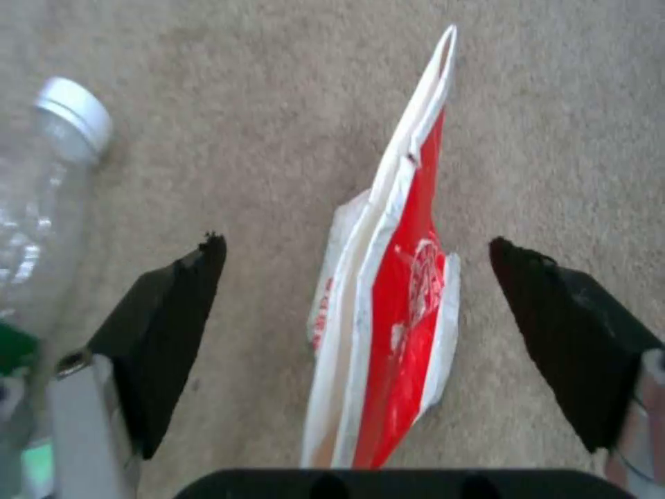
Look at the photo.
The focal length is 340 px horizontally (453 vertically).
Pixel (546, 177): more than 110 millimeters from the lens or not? yes
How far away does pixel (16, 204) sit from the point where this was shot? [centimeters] ~19.2 centimeters
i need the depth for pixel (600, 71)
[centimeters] ~27.9 centimeters
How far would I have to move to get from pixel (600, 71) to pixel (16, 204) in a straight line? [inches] ~16.6 inches
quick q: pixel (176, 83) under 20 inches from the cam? yes
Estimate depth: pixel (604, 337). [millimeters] ~79 millimeters
